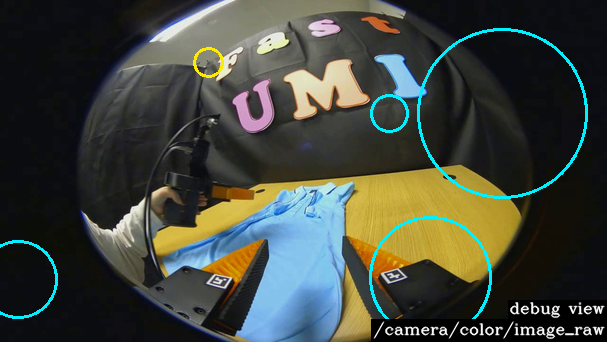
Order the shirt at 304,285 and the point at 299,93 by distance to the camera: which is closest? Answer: the shirt at 304,285
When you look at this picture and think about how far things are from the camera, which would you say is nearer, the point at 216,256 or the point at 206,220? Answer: the point at 216,256
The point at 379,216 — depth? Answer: 313 mm
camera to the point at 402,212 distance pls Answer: 299 mm
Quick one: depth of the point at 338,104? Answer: 603 mm
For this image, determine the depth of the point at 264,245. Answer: 129 mm
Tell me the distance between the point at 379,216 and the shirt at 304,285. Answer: 238 mm
